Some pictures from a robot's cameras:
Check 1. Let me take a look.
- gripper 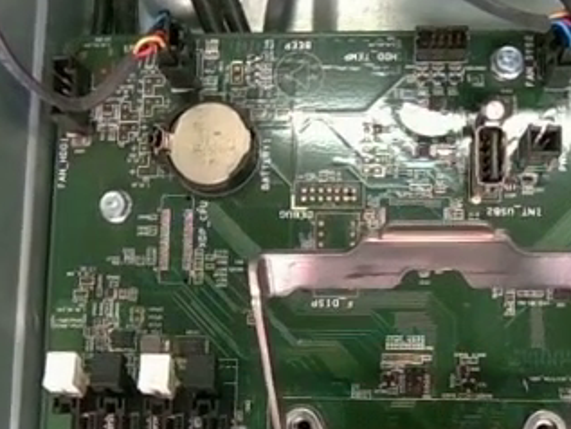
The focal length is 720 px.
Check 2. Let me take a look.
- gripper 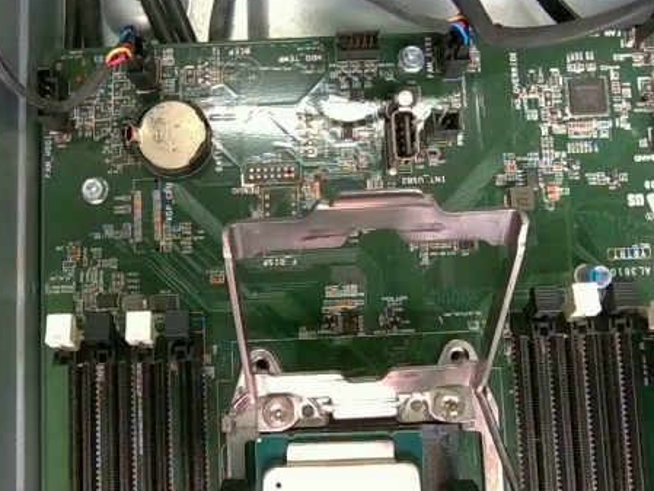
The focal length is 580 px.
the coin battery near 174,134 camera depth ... 16.2 centimeters
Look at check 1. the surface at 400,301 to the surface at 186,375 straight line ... 5.1 centimeters
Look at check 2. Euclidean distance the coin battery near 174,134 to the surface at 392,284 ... 7.5 centimeters
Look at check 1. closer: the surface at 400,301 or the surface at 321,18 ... The surface at 400,301
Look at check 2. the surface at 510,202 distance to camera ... 16.9 centimeters
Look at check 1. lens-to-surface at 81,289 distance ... 17.7 centimeters
